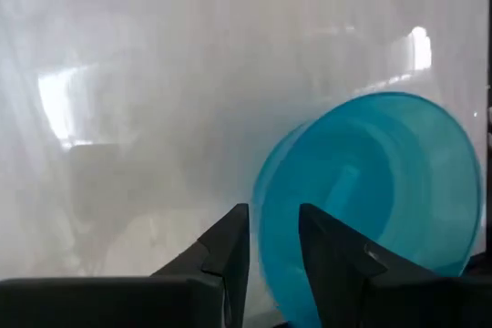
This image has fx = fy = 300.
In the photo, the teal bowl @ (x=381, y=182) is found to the right of the gripper.
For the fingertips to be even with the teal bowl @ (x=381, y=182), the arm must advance 40 millimeters.
